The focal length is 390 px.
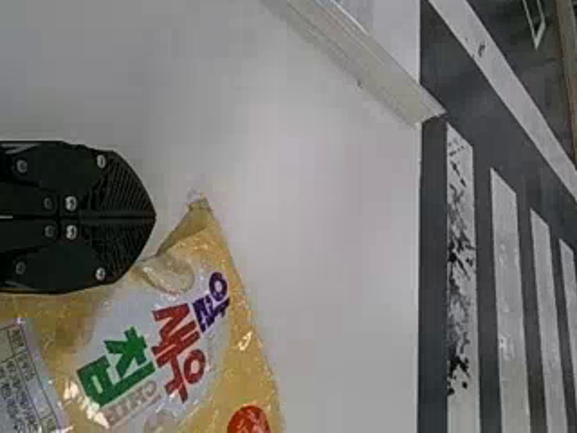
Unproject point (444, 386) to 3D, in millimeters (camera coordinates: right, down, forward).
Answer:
(799, 879, 2046)

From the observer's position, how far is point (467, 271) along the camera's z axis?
245.8cm

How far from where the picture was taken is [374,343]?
1.331ft

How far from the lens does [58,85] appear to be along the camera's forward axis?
0.743 feet

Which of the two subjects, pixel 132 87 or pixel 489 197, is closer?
pixel 132 87

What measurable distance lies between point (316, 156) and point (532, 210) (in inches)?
157.45

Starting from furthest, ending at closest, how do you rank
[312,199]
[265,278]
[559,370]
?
[559,370] > [312,199] > [265,278]

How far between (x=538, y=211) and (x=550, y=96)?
2.165 m

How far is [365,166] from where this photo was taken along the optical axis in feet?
1.460

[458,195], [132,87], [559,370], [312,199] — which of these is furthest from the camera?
[559,370]

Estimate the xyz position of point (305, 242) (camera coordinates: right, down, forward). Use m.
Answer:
(0.015, 0.024, 0.357)

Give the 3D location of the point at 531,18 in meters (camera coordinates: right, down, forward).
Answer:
(3.044, -2.490, 5.020)

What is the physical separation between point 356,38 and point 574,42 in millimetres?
7834

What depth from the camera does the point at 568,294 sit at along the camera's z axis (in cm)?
415.3

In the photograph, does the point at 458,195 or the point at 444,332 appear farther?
the point at 458,195

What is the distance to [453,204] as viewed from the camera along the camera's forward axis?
2.464 m

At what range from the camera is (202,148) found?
29.4 cm

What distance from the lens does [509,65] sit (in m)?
3.920

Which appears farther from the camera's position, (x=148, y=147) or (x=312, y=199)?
(x=312, y=199)

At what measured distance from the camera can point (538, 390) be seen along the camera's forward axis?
3.044m

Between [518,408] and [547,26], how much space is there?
5.493 m

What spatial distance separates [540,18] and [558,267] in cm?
355.4

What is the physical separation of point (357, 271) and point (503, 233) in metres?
3.070
